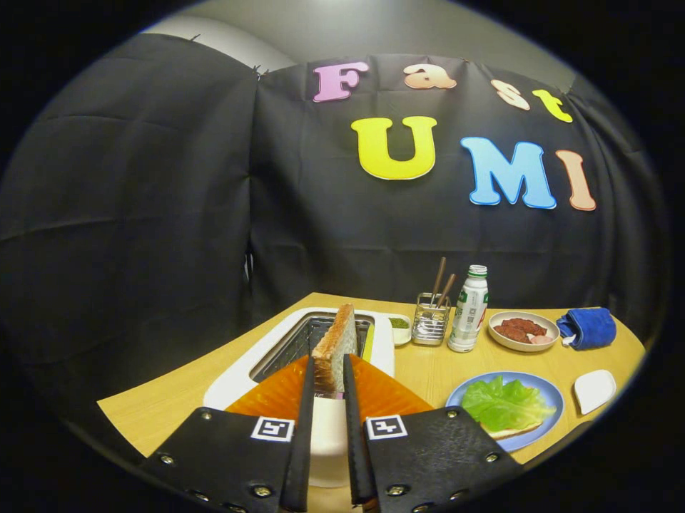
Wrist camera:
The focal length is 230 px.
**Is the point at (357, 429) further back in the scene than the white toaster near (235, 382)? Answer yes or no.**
No

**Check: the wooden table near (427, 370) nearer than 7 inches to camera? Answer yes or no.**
No

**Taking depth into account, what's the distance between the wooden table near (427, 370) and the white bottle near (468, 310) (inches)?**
6.0 inches

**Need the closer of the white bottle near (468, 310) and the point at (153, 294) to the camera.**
The white bottle near (468, 310)

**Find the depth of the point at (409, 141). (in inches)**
28.2 inches

